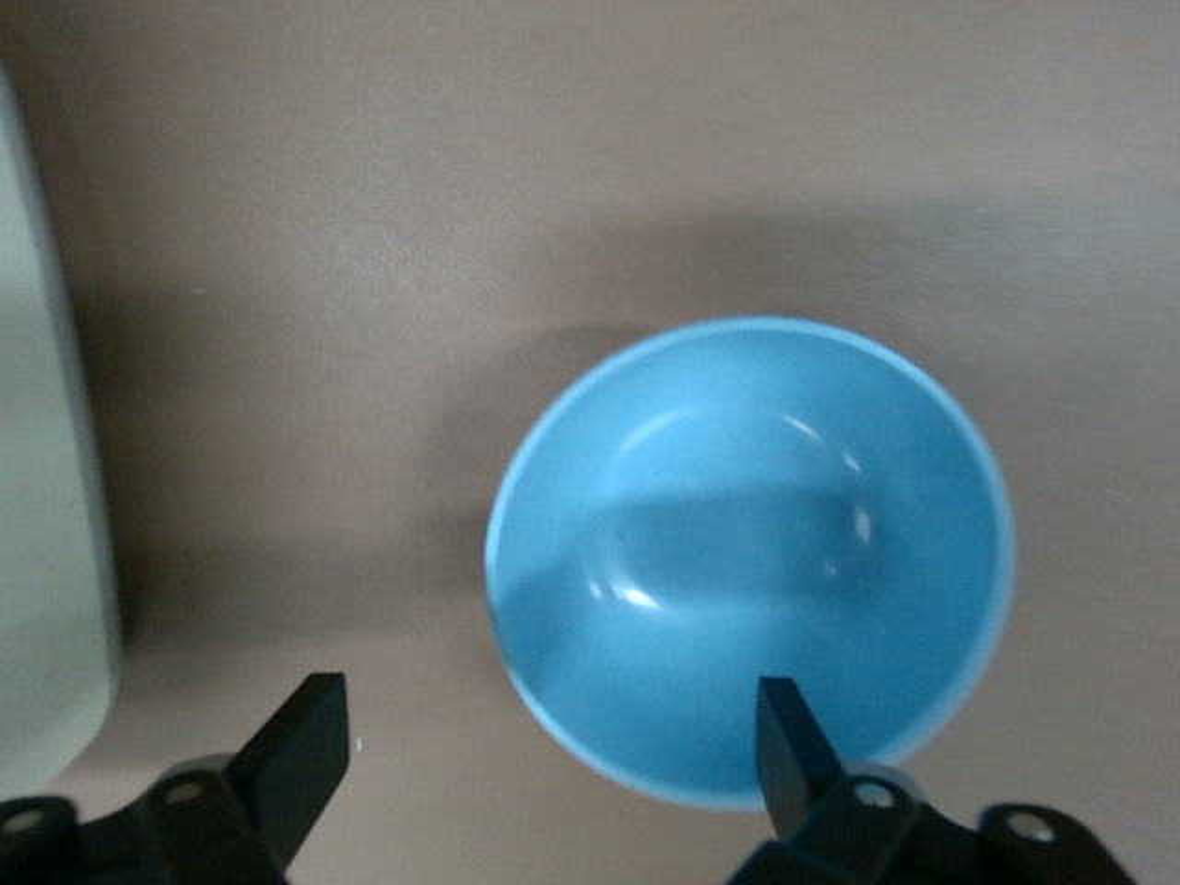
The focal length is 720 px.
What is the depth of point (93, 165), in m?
0.202
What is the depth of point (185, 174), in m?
0.203
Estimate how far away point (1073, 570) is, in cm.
23.0
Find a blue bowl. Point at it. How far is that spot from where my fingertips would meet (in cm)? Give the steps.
Where the fingertips would meet: pixel (550, 720), depth ≈ 16.4 cm
Blue bowl: pixel (756, 498), depth ≈ 21.6 cm
Ahead = object depth - fingertip depth = 21.6 - 16.4 = 5.2 cm
Right of the fingertips ≈ 5.9 cm
Down from the fingertips ≈ -4.8 cm
Total distance = √(ahead² + right² + down²) = √(5.2² + 5.9² + (-4.8)²) = 9.2 cm
